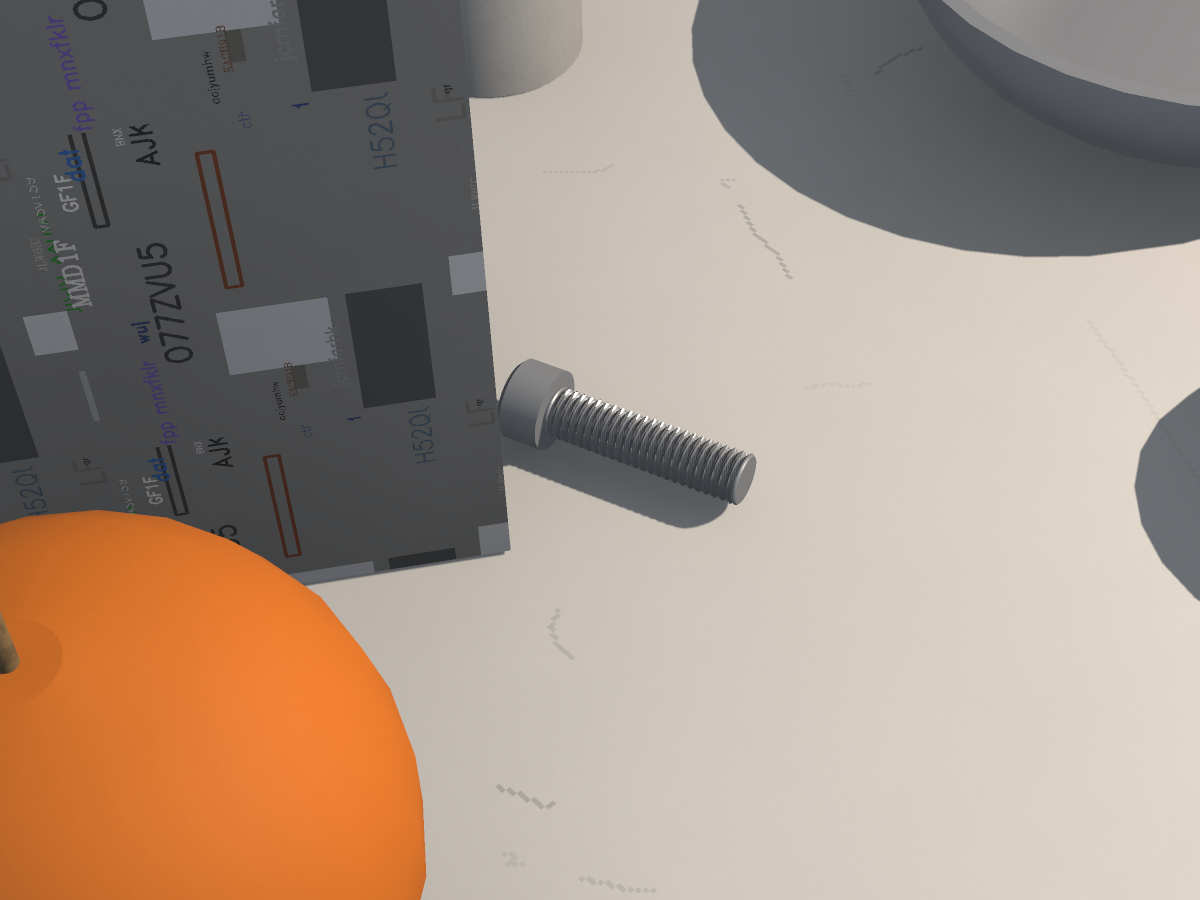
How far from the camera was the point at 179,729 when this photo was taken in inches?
7.51

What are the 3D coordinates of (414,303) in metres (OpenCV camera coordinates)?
(-0.023, -0.018, 0.249)

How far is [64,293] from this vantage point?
0.779 ft

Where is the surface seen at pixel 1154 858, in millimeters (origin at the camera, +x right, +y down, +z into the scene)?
(70, 51, 252)

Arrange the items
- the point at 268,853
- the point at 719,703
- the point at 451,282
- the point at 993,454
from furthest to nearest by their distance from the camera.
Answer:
1. the point at 993,454
2. the point at 719,703
3. the point at 451,282
4. the point at 268,853

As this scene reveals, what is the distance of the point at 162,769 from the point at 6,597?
0.026 metres

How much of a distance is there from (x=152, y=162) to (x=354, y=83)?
0.025m

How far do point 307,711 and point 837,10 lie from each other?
0.712ft

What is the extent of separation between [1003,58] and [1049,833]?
0.126 m

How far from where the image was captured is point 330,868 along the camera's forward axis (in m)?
0.196

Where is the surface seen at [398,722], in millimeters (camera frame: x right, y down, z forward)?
(-22, 30, 219)

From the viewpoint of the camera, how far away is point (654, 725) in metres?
0.267

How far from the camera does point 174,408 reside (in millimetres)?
255

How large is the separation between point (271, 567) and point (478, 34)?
6.13 inches

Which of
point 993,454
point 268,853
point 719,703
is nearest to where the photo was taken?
point 268,853

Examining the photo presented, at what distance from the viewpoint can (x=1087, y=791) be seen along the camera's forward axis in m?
0.259

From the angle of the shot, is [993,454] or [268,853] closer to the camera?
[268,853]

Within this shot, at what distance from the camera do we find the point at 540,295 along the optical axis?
1.063ft

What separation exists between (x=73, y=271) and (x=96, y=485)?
0.122 feet

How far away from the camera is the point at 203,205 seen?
0.232 m

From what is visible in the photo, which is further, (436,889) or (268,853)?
(436,889)

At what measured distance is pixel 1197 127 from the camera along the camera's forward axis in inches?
12.06

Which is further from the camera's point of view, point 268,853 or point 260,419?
point 260,419
